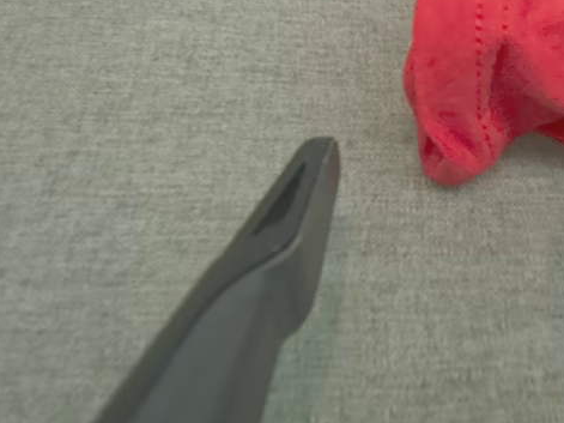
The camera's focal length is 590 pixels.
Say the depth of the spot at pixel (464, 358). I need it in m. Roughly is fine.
0.11 metres
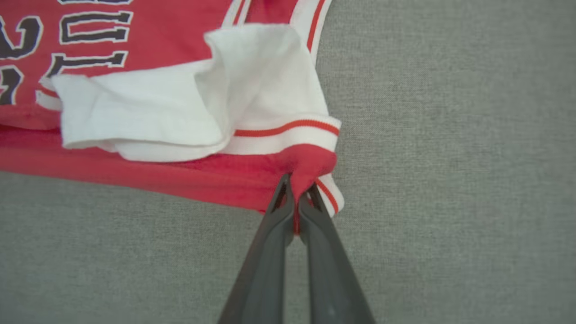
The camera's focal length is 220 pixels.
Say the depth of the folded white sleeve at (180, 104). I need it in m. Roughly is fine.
0.11 metres
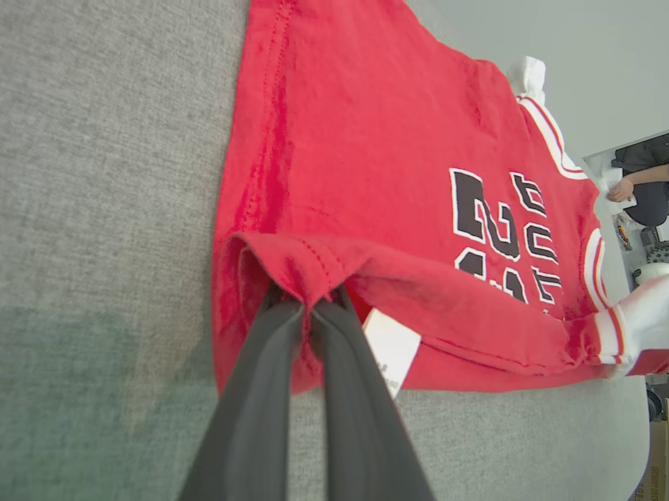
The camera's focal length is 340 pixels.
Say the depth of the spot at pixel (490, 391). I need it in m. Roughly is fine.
0.20 metres
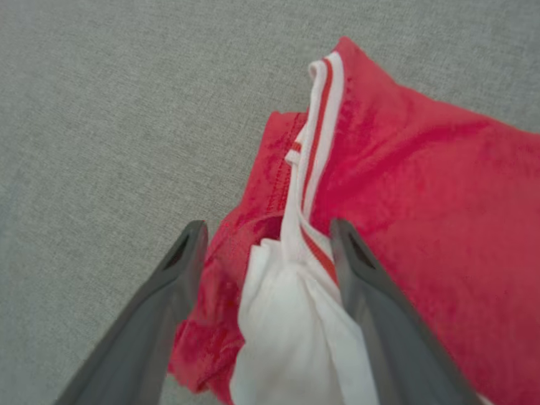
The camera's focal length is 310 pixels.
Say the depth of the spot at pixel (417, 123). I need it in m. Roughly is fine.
0.12 metres
